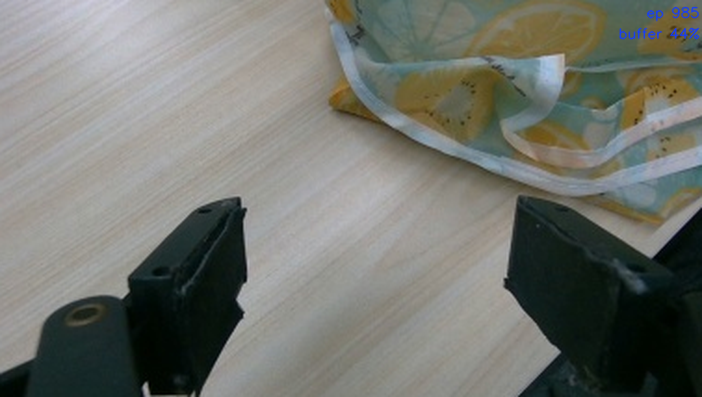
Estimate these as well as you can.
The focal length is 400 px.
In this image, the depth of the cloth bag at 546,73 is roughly 12.7 cm.
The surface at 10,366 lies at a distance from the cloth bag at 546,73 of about 21.7 cm.
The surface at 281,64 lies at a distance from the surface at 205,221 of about 13.8 cm.
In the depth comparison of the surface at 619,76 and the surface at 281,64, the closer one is the surface at 619,76.
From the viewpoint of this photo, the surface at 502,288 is 16.0 cm away.
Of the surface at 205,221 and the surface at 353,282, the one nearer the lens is the surface at 205,221.
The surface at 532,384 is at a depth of 14.8 cm.
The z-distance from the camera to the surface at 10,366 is 15.0 cm.
